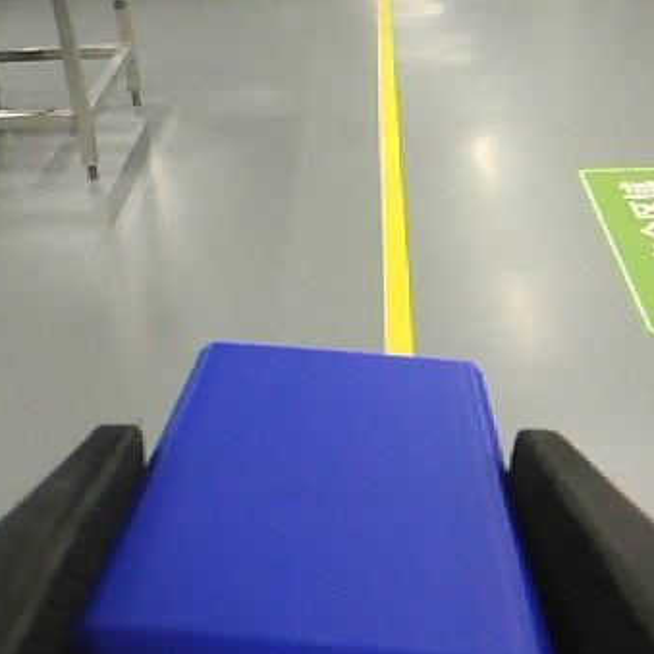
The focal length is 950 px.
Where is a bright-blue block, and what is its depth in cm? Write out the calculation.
Pixel: (317, 589)
Opposite edges: (118, 548), (517, 548)
Size in pixels = 517 - 118 = 399 px
Actual size ~ 4.1 cm
Distance from the camera = focal length * actual size / size in pixels = 950 * 4.1 / 399 = 9.8 cm
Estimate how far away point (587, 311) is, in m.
1.939
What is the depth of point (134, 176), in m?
2.595
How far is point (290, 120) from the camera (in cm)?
290.7
